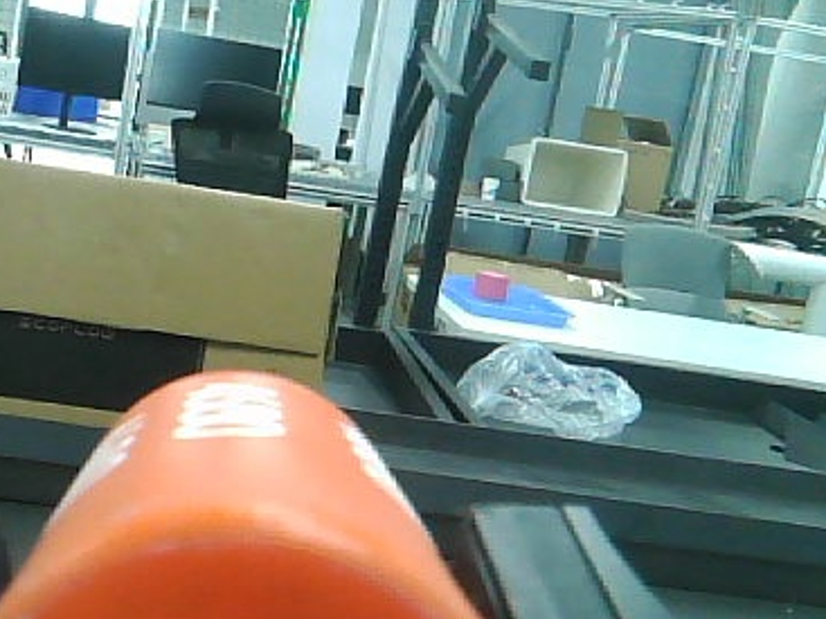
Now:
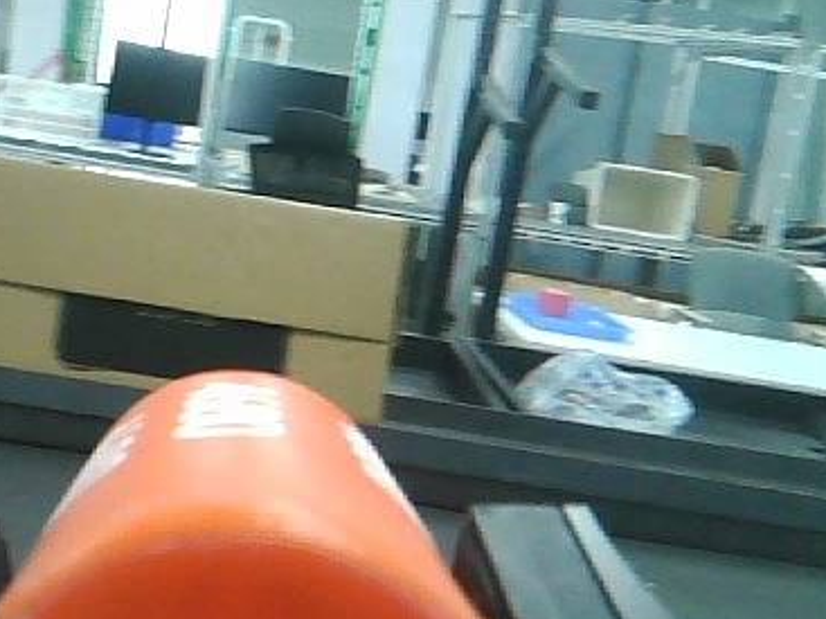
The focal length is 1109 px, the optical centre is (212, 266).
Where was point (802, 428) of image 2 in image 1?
[748, 418]
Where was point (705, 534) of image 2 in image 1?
[674, 561]
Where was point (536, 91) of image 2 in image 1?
[480, 62]
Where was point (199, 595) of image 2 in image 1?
moved
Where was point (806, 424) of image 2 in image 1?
[753, 413]
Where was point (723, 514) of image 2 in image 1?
[694, 539]
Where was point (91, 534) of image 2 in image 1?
on the gripper
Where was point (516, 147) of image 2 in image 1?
[459, 121]
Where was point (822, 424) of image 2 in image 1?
[771, 414]
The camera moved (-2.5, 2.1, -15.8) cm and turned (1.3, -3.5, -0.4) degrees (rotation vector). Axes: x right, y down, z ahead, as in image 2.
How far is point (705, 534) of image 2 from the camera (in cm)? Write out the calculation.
In image 1: (674, 561)
Lens distortion: small
Without the rotation = (674, 561) rotated by (-1.3, 3.5, 0.4) degrees = (757, 600)
Shift in y = 600 - 534 = 66 px
Pixels from centre = 600 - 266 = 334 px
Depth = (focal length × move down - pixels from centre × move ahead) / shift = (1109 × 2.1 - 334 × (-15.8)) / 66 = (2328.9 - (-5277.2)) / 66 = 7606.1 / 66 = 115.2 cm
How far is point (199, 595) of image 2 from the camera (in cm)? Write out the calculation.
In image 1: it moved, so can't triangulate
Estimated depth ≈ 8.1 cm
